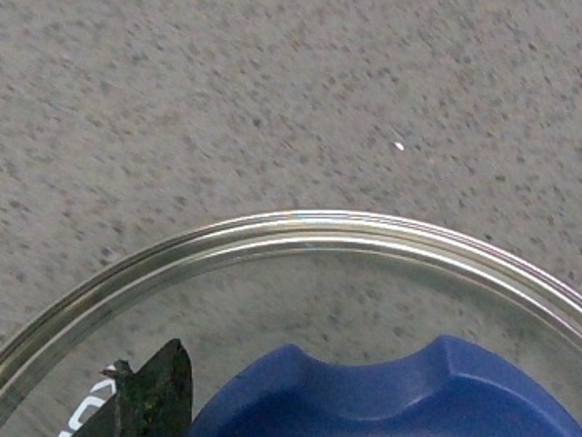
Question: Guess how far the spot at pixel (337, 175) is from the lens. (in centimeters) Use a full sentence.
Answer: From the lens, the spot at pixel (337, 175) is about 20 cm away.

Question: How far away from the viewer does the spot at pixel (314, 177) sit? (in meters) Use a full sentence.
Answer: The range from the camera to the spot at pixel (314, 177) is 0.20 m.

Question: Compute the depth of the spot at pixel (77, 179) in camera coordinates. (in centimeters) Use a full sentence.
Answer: The spot at pixel (77, 179) lies at roughly 20 cm from the camera.

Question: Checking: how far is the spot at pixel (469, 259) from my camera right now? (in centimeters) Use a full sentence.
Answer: Along the camera's viewing axis, the spot at pixel (469, 259) is 16 cm out.

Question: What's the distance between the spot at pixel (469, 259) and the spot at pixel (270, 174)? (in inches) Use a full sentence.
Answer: The actual distance between the spot at pixel (469, 259) and the spot at pixel (270, 174) is close to 3 in.

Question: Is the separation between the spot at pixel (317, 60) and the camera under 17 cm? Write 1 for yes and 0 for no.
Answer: 0

